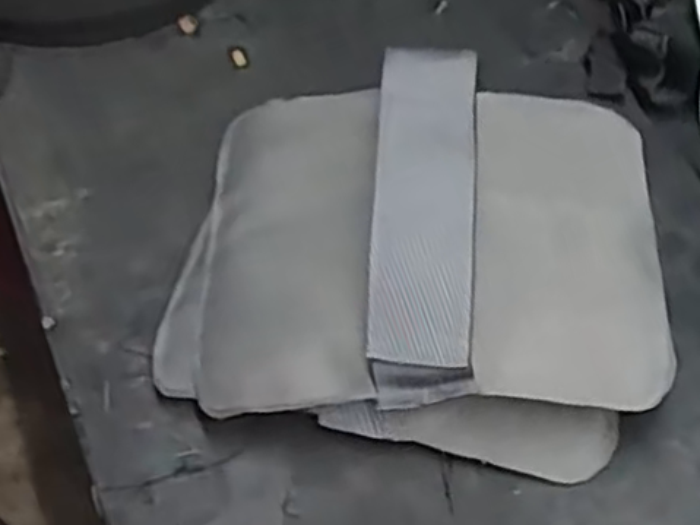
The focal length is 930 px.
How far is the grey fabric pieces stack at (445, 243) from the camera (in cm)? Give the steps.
Edge pixels: (153, 339), (674, 342)
Actual span ≈ 29.6 cm
Apparent span = √((674 − 153)² + (342 − 339)²) = 521 px
Distance = focal length × actual span / apparent span = 930 × 29.6 / 521 = 52.8 cm
